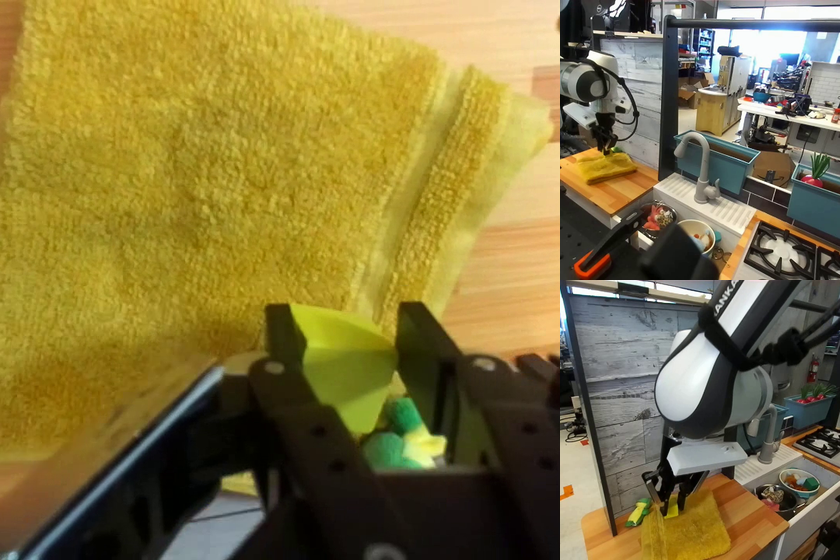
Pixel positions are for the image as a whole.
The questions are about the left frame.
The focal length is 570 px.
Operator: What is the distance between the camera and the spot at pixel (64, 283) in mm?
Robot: 189 millimeters
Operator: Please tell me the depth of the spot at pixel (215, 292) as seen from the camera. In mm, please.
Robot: 202 millimeters
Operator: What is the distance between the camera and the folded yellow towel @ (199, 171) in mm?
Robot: 186 millimeters
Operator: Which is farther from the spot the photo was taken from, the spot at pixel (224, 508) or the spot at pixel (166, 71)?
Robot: the spot at pixel (224, 508)
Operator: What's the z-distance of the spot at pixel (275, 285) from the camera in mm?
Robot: 207 millimeters
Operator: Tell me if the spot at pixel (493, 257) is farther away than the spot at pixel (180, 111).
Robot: yes
